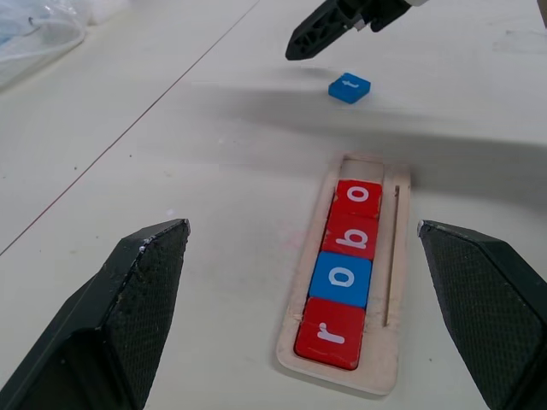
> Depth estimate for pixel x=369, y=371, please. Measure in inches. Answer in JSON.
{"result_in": 6.1}
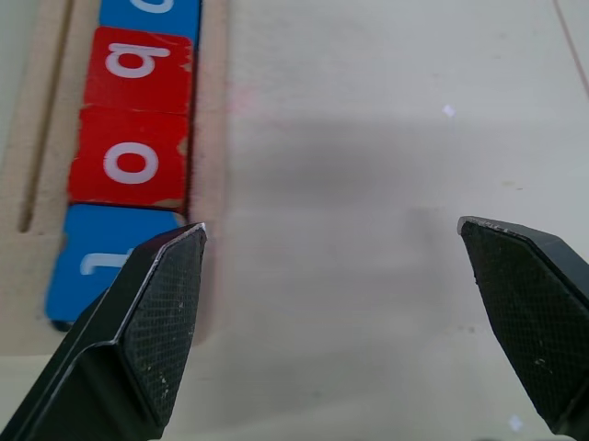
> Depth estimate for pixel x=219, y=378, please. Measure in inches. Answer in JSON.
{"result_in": 4.0}
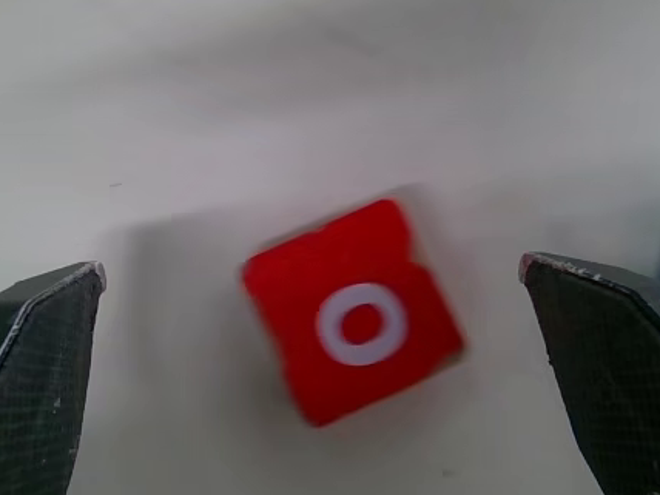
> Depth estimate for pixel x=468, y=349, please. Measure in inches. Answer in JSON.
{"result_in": 4.5}
